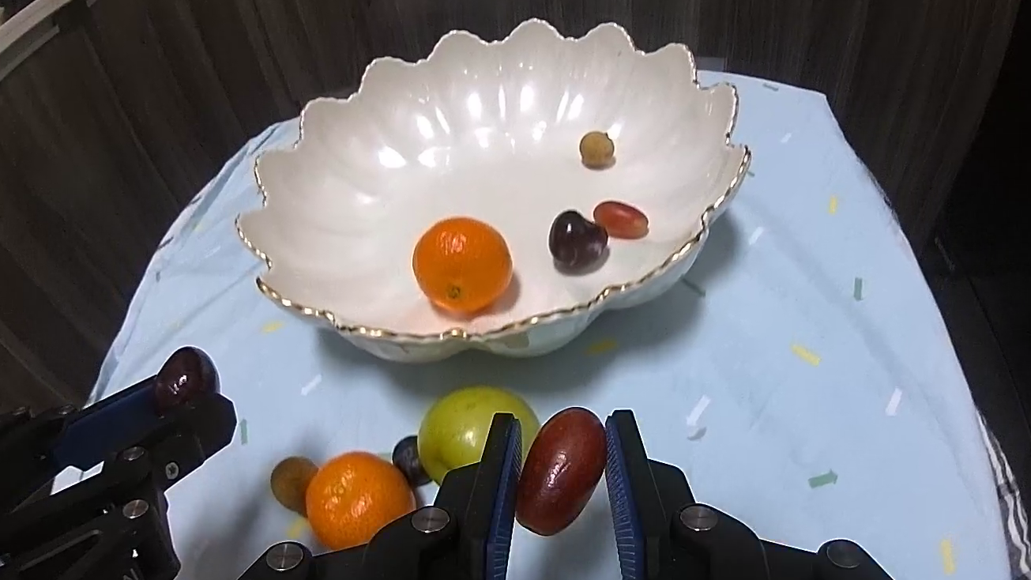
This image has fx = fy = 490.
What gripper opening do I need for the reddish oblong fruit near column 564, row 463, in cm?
1.7 cm
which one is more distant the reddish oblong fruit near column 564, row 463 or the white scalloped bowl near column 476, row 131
the white scalloped bowl
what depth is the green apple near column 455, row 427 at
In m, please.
0.166 m
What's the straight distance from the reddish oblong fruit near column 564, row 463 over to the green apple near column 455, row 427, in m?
0.072 m
